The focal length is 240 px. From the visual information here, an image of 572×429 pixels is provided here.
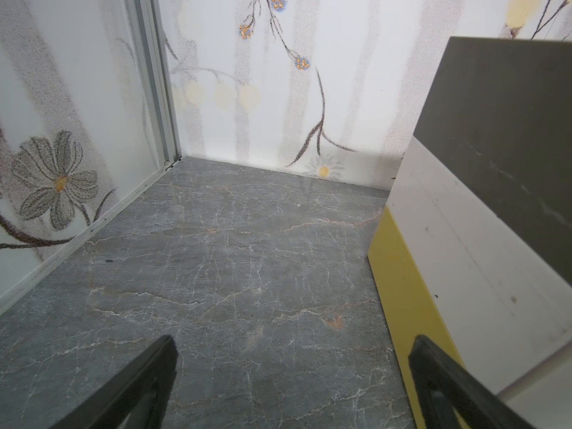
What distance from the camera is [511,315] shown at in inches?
4.20

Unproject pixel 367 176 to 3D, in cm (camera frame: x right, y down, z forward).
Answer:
(16.3, -7.2, 47.7)

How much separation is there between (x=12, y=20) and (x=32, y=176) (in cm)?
13.7

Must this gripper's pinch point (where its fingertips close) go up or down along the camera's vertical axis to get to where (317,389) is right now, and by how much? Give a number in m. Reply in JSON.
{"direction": "down", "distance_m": 0.074}

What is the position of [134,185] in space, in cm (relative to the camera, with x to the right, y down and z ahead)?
(-25.2, -4.6, 40.4)

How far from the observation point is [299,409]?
0.17 meters

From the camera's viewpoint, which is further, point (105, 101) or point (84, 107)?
point (105, 101)

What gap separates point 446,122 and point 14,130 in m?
0.39

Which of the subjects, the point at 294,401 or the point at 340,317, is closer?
the point at 294,401

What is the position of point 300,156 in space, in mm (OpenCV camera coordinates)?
(30, -108, 474)

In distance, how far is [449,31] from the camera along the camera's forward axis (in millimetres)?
351

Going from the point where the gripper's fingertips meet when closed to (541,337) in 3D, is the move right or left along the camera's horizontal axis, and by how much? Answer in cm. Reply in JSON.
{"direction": "right", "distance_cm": 10.1}

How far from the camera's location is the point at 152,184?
1.243 feet

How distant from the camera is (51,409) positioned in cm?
16.0

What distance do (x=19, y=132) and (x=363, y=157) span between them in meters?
0.47

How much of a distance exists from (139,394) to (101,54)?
1.325 feet

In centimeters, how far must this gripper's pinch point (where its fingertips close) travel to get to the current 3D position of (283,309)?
13.9

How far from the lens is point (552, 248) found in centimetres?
9.3

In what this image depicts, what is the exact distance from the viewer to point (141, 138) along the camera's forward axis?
0.41 m

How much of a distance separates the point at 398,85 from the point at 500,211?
0.35 metres

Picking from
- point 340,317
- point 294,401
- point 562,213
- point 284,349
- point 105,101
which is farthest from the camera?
point 105,101

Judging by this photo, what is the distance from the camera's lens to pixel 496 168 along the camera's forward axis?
123 mm

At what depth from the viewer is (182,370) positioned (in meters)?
0.18

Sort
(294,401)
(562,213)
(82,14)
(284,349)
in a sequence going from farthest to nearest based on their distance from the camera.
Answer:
(82,14)
(284,349)
(294,401)
(562,213)

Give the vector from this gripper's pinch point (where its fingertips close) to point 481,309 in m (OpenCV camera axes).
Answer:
(0.100, -0.004, 0.027)

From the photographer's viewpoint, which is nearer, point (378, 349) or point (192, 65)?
point (378, 349)

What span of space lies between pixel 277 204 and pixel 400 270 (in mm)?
199
